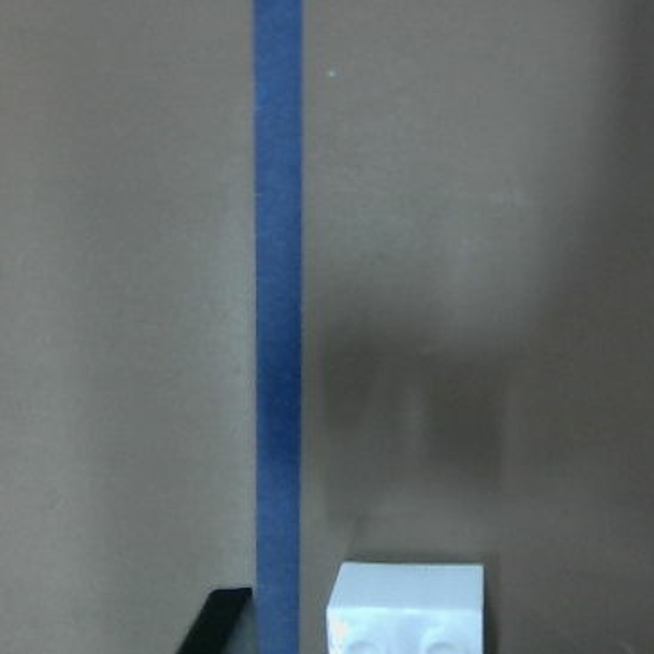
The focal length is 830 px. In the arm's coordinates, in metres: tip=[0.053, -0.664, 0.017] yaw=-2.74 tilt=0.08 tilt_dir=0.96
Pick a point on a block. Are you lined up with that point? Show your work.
Block: pixel (404, 645)
Where the gripper would land: (512, 535)
Offset right in the picture: about -0.023 m
Offset up in the picture: about -0.016 m
Picture right, in the arm's axes = (cos(yaw), sin(yaw)) = (cos(-2.74), sin(-2.74)) = (-0.920, -0.391)
Picture up, in the arm's axes = (-sin(yaw), cos(yaw)) = (0.391, -0.920)
Move = offset right * picture right + offset up * picture up = -0.023 * (-0.920, -0.391) + (-0.016) * (0.391, -0.920) = (0.015, 0.024) m
Target = tip + move = (0.053, -0.664) + (0.015, 0.024) = (0.068, -0.640) m
Distance to move = sqrt(0.015^2 + 0.024^2) = 0.028 m
Lined up (within 0.02 m)? 0.028 >= 0.02, so no
